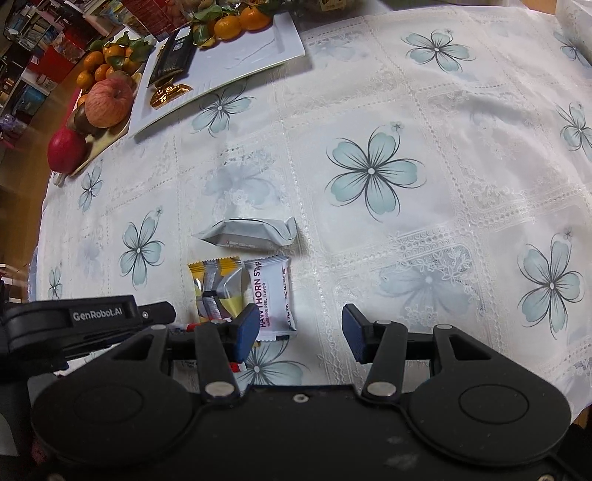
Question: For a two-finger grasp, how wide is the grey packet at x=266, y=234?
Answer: 22 mm

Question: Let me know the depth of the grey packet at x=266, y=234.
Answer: 202 mm

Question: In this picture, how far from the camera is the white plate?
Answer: 300 mm

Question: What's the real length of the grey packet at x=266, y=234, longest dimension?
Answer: 79 mm

